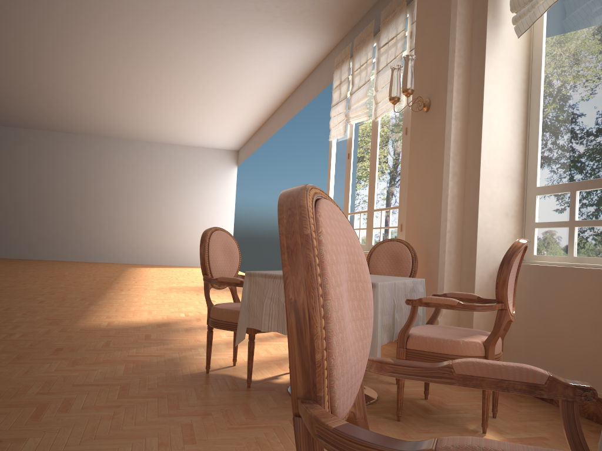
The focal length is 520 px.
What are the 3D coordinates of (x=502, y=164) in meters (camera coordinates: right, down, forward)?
(1.37, -0.46, 3.54)

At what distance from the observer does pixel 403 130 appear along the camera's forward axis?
5.43 meters

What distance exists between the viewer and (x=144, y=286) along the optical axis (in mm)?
8970

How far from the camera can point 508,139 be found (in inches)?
140

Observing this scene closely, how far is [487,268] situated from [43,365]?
293 cm

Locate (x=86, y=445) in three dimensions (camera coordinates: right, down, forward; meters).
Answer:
(-0.84, 0.84, 2.05)

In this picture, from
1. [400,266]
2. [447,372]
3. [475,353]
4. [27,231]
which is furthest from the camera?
[27,231]

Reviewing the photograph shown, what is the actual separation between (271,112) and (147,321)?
321 inches

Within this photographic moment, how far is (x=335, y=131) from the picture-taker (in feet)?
24.2

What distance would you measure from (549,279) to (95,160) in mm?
15833

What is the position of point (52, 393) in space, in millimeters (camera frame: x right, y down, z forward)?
(-1280, 835, 2686)

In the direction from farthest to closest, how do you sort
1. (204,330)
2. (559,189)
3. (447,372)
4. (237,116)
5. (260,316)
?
(237,116) → (204,330) → (559,189) → (260,316) → (447,372)

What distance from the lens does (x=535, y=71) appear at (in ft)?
11.6

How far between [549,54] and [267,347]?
2953 mm

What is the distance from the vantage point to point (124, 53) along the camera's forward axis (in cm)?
897

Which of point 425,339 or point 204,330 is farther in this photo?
point 204,330

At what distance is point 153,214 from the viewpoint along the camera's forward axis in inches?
668

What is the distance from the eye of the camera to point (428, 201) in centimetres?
383

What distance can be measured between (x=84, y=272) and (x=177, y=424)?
10.4 meters

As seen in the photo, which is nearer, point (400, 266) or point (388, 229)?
point (400, 266)

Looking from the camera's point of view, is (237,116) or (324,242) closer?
(324,242)

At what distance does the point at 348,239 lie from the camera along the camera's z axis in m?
0.89

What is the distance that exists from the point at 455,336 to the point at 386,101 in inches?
149
